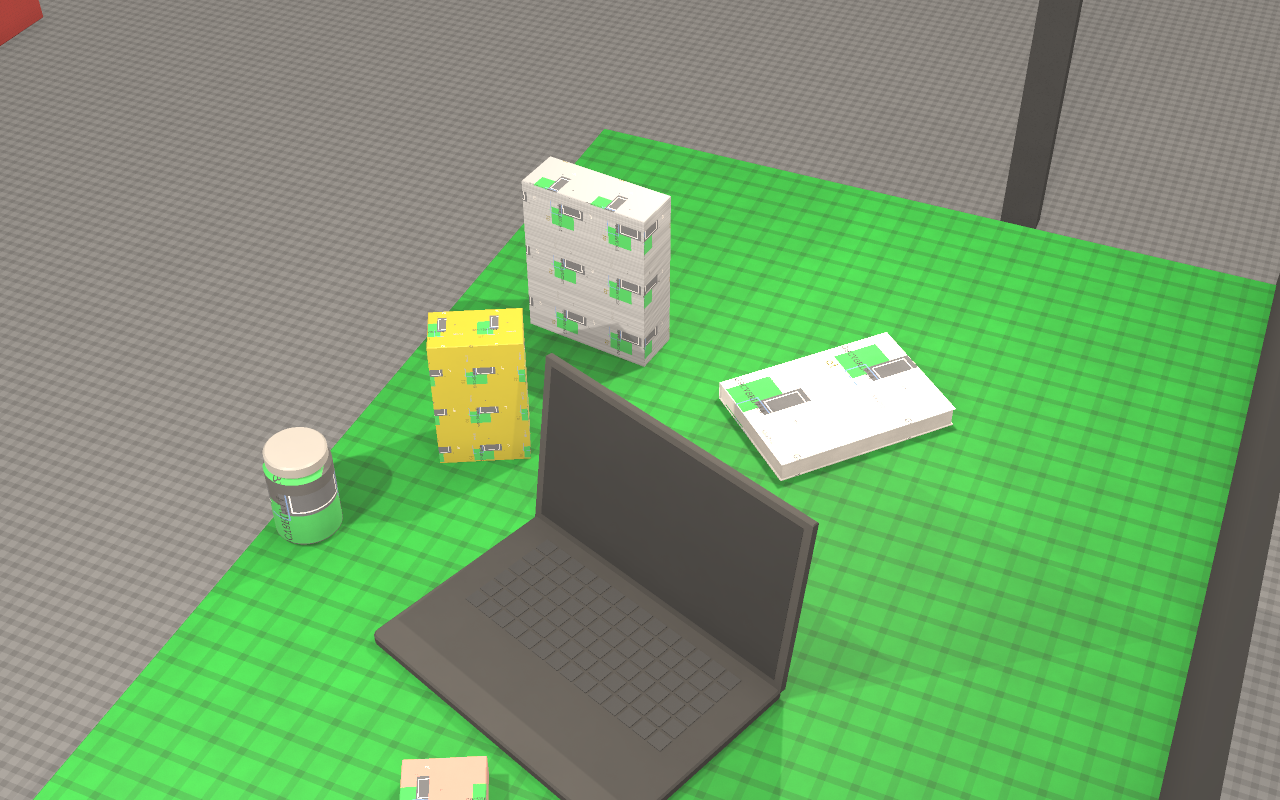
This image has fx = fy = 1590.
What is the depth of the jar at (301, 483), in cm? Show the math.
Real size ≈ 12.1 cm
Edges: (290, 428), (313, 542)
Size in pixels = √((313 − 290)² + (542 − 428)²) = 116 px
Depth = focal length × real size / size in pixels = 1590 × 12.1 / 116 = 165.9 cm
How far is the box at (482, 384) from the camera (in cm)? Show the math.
Real size ≈ 10.0 cm
Edges: (431, 388), (526, 382)
Size in pixels = √((526 − 431)² + (388 − 382)²) = 95 px
Depth = focal length × real size / size in pixels = 1590 × 10.0 / 95 = 167.4 cm
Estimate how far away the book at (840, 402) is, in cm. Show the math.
Real size ≈ 22.2 cm
Edges: (745, 433), (924, 375)
Size in pixels = √((924 − 745)² + (433 − 375)²) = 188 px
Depth = focal length × real size / size in pixels = 1590 × 22.2 / 188 = 187.8 cm
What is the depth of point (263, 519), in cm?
281.4
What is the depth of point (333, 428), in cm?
299.3
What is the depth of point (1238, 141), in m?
3.73
